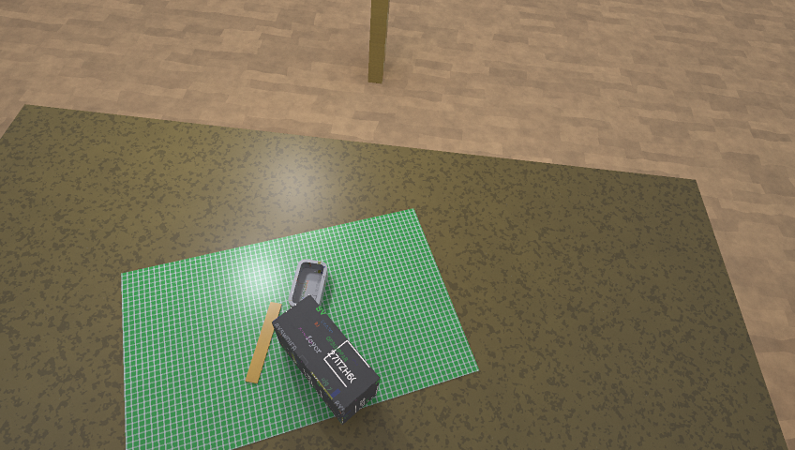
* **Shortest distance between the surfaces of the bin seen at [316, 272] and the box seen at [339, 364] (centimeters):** 0.6
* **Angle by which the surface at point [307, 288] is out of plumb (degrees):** 90
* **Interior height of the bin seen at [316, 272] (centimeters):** 2.2
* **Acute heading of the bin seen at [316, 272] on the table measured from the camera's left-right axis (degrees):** 83
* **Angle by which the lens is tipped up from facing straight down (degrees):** 33
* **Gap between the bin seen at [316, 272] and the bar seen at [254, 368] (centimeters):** 1.3
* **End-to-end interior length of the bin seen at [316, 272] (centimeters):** 7.6
